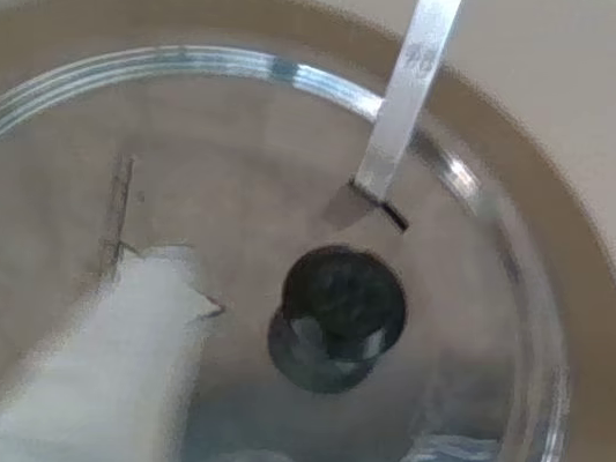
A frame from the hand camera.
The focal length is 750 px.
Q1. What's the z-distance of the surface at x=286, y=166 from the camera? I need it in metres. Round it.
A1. Estimated at 0.30 metres.

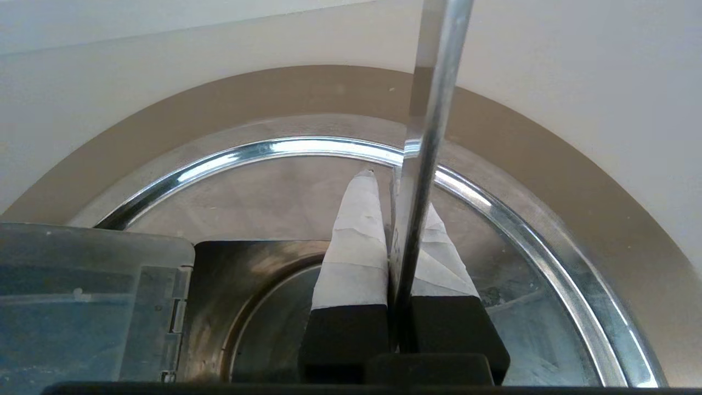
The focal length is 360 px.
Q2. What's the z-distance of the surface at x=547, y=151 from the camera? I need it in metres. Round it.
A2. Estimated at 0.15 metres.

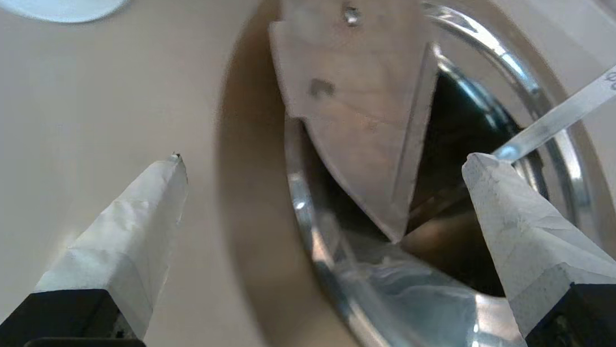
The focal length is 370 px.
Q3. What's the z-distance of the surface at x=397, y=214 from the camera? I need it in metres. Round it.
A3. Estimated at 0.18 metres.

